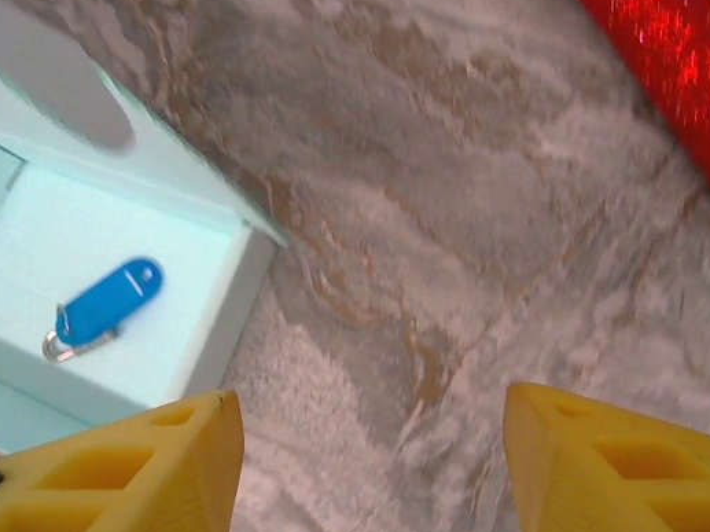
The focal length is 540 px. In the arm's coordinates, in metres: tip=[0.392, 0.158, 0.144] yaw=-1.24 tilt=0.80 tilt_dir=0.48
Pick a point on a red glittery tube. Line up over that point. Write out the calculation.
Red glittery tube: pixel (654, 32)
Going straight down, the gripper lands at: (420, 408)
Offset right in the picture ≈ 0.101 m
Offset up in the picture ≈ 0.138 m
Picture right, in the arm's axes = (cos(yaw), sin(yaw)) = (cos(-1.24), sin(-1.24)) = (0.325, -0.946)
Picture up, in the arm's axes = (-sin(yaw), cos(yaw)) = (0.946, 0.325)
Move = offset right × picture right + offset up × picture up = 0.101 × (0.325, -0.946) + 0.138 × (0.946, 0.325) = (0.163, -0.051) m
Target = tip + move = (0.392, 0.158) + (0.163, -0.051) = (0.555, 0.107) m
Distance to move = √(0.163² + (-0.051)²) = 0.171 m
Lined up to begin with (within 0.02 m)? 0.171 ≥ 0.02, so no
